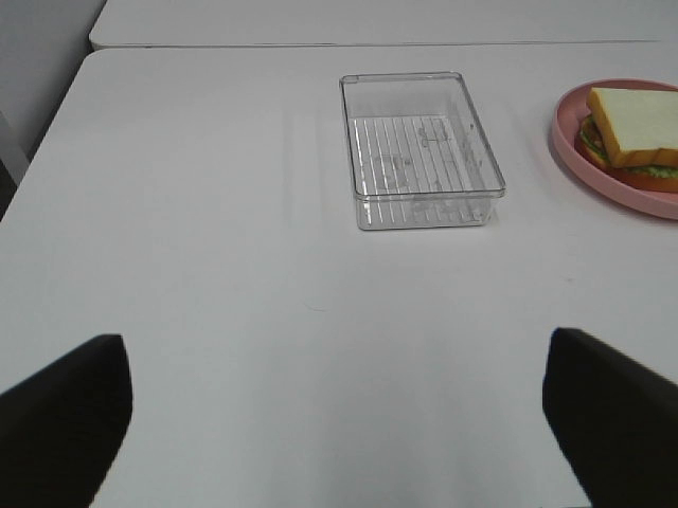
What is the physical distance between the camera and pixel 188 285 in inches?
17.15

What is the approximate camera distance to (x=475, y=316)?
420mm

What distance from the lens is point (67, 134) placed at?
1.853 feet

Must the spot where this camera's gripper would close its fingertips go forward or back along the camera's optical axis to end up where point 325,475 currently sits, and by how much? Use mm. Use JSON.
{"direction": "forward", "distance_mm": 215}

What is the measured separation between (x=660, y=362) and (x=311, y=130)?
1.272ft

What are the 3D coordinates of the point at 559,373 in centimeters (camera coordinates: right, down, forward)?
(4.8, 3.1, 11.4)

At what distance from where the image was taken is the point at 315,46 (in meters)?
0.698

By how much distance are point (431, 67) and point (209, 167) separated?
1.043 feet

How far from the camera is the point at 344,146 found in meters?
0.562

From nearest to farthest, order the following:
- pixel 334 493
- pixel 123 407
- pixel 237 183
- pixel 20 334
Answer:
pixel 123 407 → pixel 334 493 → pixel 20 334 → pixel 237 183

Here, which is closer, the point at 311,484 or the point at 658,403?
the point at 658,403

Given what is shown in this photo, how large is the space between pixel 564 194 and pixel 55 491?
0.513 meters

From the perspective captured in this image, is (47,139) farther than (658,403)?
Yes

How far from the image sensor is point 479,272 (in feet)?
1.479

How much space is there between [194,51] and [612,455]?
2.258 feet

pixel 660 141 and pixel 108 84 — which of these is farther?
pixel 108 84

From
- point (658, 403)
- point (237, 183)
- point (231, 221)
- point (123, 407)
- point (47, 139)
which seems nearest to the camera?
point (658, 403)

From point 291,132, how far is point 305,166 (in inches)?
2.28

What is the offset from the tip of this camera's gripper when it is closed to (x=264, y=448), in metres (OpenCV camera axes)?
(-0.048, 0.112, 0.226)

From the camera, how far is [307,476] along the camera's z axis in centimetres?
33.5

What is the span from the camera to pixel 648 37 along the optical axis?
72.3cm

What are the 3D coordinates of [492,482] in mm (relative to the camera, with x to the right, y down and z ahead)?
(98, 159, 334)

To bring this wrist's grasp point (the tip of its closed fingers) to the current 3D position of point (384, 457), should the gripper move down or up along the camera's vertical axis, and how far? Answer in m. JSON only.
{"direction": "down", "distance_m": 0.117}

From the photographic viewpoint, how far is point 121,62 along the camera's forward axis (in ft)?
2.166

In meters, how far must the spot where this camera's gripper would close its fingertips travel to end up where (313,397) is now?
0.265

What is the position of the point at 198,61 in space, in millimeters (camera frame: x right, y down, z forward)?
(-175, -214, 665)

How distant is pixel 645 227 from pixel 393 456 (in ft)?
1.068
